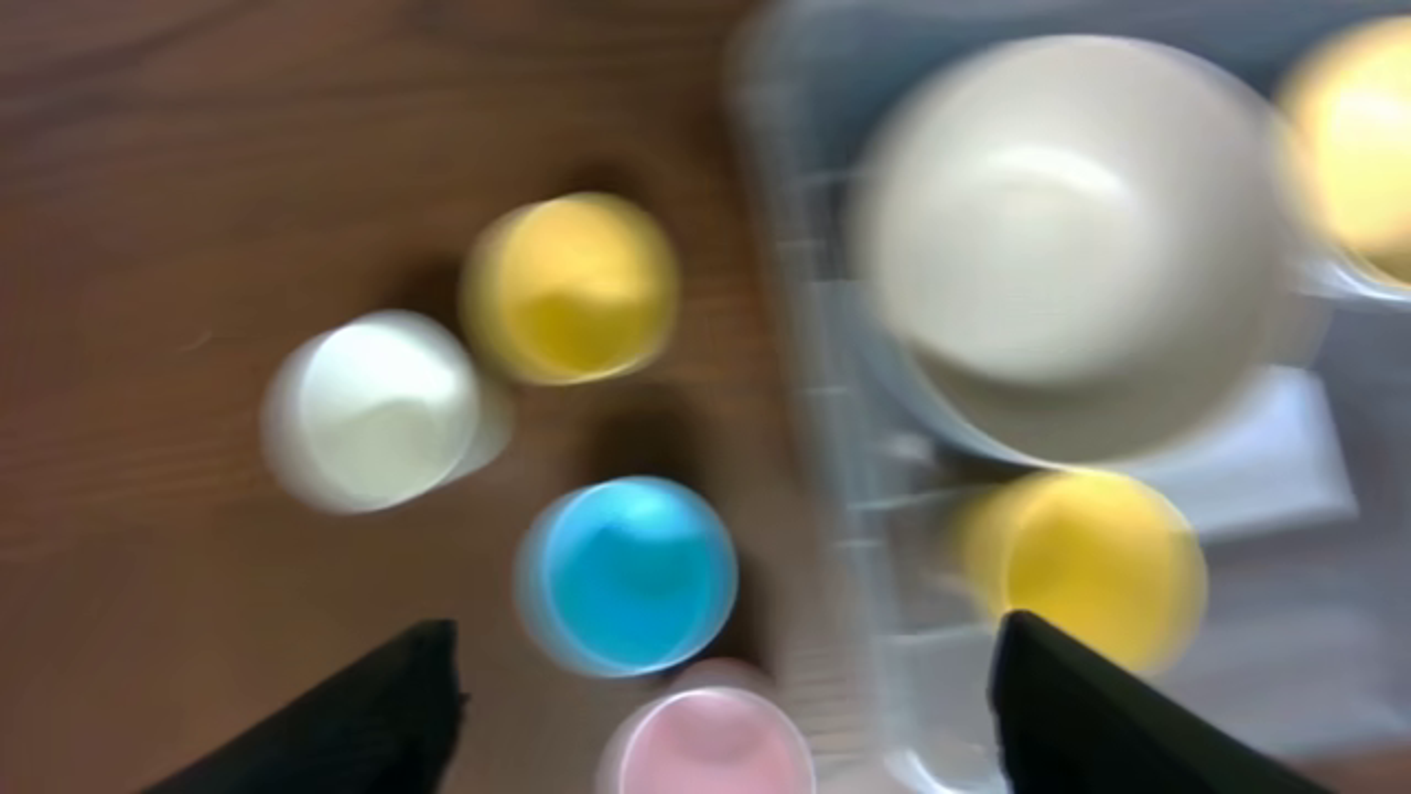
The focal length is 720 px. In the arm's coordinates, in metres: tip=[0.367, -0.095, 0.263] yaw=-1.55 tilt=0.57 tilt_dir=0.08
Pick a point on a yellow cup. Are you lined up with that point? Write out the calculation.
Yellow cup: pixel (569, 267)
Spot straight below the gripper: (728, 523)
Offset right in the image ≈ -0.074 m
Offset up in the image ≈ 0.121 m
Image right, in the arm's axes = (cos(yaw), sin(yaw)) = (cos(-1.55), sin(-1.55)) = (0.021, -1.000)
Image up, in the arm's axes = (-sin(yaw), cos(yaw)) = (1.000, 0.021)
Move = offset right × image right + offset up × image up = -0.074 × (0.021, -1.000) + 0.121 × (1.000, 0.021) = (0.119, 0.077) m
Target = tip + move = (0.367, -0.095) + (0.119, 0.077) = (0.486, -0.018) m
Distance to move = √(0.119² + 0.077²) = 0.142 m
Lined up (within 0.02 m)? 0.142 ≥ 0.02, so no
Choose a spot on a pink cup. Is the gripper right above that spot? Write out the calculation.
Pink cup: pixel (708, 742)
Spot straight below the gripper: (728, 523)
Offset right in the image ≈ -0.007 m
Offset up in the image ≈ -0.087 m
Image right, in the arm's axes = (cos(yaw), sin(yaw)) = (cos(-1.55), sin(-1.55)) = (0.021, -1.000)
Image up, in the arm's axes = (-sin(yaw), cos(yaw)) = (1.000, 0.021)
Move = offset right × image right + offset up × image up = -0.007 × (0.021, -1.000) + (-0.087) × (1.000, 0.021) = (-0.087, 0.005) m
Target = tip + move = (0.367, -0.095) + (-0.087, 0.005) = (0.280, -0.090) m
Distance to move = √((-0.087)² + 0.005²) = 0.087 m
Lined up (within 0.02 m)? 0.087 ≥ 0.02, so no
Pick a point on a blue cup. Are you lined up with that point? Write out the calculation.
Blue cup: pixel (625, 570)
Spot straight below the gripper: (728, 523)
Offset right in the image ≈ -0.049 m
Offset up in the image ≈ -0.021 m
Image right, in the arm's axes = (cos(yaw), sin(yaw)) = (cos(-1.55), sin(-1.55)) = (0.021, -1.000)
Image up, in the arm's axes = (-sin(yaw), cos(yaw)) = (1.000, 0.021)
Move = offset right × image right + offset up × image up = -0.049 × (0.021, -1.000) + (-0.021) × (1.000, 0.021) = (-0.022, 0.049) m
Target = tip + move = (0.367, -0.095) + (-0.022, 0.049) = (0.345, -0.046) m
Distance to move = √((-0.022)² + 0.049²) = 0.054 m
Lined up (within 0.02 m)? 0.054 ≥ 0.02, so no
